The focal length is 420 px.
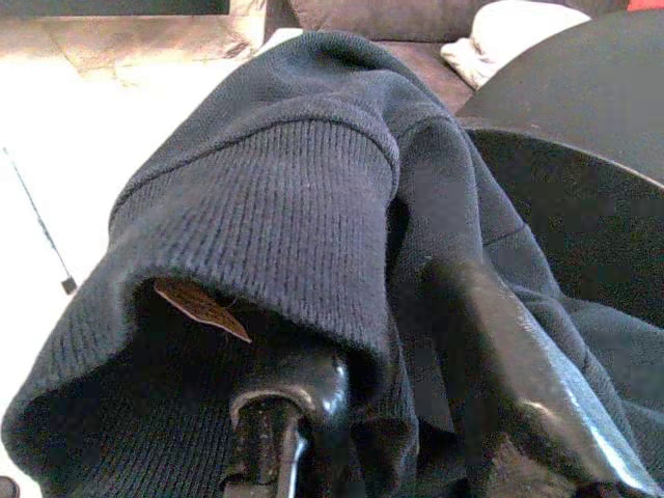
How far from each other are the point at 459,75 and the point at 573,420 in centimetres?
80.4

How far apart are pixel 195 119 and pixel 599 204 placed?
0.909ft

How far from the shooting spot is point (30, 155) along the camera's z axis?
0.984 m

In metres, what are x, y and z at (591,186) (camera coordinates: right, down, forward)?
(0.171, -0.039, 0.277)

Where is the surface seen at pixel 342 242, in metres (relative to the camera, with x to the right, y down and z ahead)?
(0.001, 0.000, 0.061)

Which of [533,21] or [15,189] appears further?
[15,189]

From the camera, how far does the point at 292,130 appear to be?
0.073 m

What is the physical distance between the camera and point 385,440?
7.8cm

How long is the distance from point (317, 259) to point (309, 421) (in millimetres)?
21

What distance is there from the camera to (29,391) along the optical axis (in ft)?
0.191

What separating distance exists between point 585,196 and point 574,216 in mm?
15

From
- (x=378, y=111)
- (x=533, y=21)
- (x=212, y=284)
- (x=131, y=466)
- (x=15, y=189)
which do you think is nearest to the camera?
(x=212, y=284)

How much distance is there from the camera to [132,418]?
0.249ft

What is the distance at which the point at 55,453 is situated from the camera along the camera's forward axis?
0.067 m

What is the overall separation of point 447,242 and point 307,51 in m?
0.068

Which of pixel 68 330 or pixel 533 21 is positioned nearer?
pixel 68 330

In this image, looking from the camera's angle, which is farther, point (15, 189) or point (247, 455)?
point (15, 189)

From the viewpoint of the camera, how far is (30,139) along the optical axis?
101.0cm

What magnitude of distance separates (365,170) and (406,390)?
39 mm

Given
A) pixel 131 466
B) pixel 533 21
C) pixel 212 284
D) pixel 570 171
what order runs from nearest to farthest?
pixel 212 284 < pixel 131 466 < pixel 570 171 < pixel 533 21

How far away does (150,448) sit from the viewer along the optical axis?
76 millimetres

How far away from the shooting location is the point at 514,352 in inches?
2.41

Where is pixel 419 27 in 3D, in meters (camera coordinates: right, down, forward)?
(0.170, -0.433, 0.830)
